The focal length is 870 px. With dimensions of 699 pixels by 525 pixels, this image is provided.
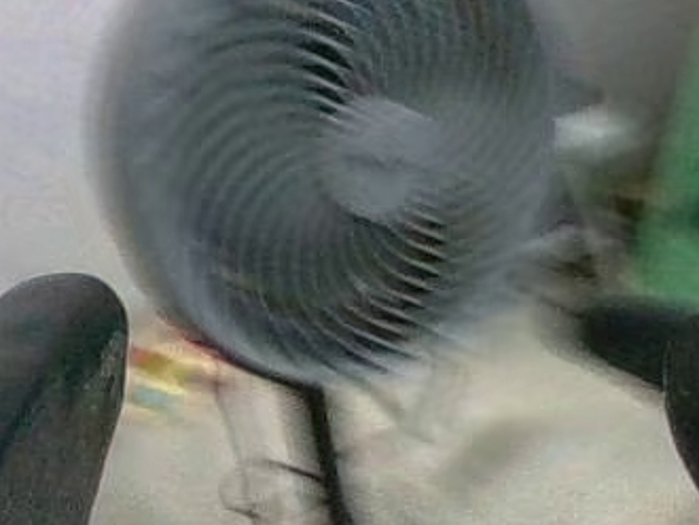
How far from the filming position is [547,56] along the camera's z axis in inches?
18.88

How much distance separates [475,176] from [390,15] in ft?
0.34

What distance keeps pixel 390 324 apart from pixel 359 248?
0.05m

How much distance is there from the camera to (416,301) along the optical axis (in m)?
0.49

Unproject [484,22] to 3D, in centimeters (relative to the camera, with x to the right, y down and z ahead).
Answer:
(7.1, -12.6, 45.6)

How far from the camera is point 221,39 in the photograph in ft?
1.29

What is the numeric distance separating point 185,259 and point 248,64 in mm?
98

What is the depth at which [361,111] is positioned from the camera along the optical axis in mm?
434

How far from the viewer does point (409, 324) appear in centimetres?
48.7

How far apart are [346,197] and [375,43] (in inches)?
3.09

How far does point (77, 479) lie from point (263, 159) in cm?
34.3

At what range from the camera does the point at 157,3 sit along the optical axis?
0.38m

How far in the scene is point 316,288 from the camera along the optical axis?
0.46 metres

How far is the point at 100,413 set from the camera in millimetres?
95

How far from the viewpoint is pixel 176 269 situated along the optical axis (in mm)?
418

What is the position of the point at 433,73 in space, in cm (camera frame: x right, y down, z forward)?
(4.3, -9.8, 45.0)

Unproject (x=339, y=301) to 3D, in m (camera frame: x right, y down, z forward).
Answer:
(-0.006, 0.022, 0.468)
